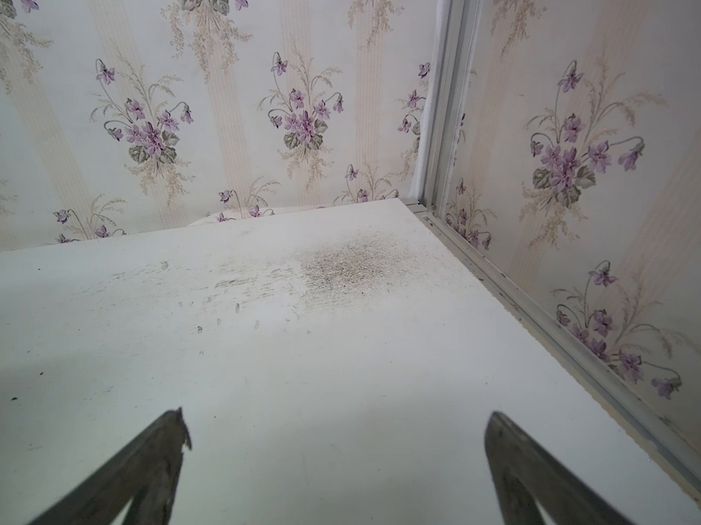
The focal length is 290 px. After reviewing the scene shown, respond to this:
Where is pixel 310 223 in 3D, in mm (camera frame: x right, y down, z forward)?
(-62, -55, 441)

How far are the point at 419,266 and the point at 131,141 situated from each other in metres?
0.429

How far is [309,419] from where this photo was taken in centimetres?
21.1

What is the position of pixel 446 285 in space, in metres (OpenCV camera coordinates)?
(0.104, 0.024, 0.332)

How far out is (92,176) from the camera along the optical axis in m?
0.401

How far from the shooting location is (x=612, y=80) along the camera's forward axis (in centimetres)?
28.1

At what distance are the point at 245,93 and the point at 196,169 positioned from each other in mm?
130

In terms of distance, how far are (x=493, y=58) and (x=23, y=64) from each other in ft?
1.950

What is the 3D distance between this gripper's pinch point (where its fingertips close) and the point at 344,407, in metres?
0.134

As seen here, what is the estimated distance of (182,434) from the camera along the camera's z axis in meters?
0.094

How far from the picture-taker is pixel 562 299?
0.356 meters

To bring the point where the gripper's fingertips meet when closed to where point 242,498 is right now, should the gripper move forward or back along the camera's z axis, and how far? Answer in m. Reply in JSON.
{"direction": "forward", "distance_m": 0.077}

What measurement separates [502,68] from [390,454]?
1.420 ft

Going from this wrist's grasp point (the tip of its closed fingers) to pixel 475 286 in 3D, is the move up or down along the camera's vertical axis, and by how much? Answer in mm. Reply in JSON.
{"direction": "up", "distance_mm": 26}

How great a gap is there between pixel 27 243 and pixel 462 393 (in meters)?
0.610

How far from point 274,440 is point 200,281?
201 mm

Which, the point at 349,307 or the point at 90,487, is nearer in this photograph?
the point at 90,487

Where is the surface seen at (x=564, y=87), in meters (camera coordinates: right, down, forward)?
(0.221, -0.170, 0.321)

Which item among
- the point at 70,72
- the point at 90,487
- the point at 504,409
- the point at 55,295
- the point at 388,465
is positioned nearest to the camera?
the point at 90,487

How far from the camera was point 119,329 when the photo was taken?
0.270 meters

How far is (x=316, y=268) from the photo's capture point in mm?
353

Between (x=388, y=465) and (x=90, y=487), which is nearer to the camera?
(x=90, y=487)

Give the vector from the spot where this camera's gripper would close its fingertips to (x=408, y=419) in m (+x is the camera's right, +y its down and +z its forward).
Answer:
(0.047, 0.054, 0.119)

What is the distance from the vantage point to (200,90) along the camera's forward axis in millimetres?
401

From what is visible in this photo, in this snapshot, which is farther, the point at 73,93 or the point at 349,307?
the point at 73,93

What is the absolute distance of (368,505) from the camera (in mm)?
174

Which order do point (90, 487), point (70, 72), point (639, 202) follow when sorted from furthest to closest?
point (70, 72) → point (639, 202) → point (90, 487)
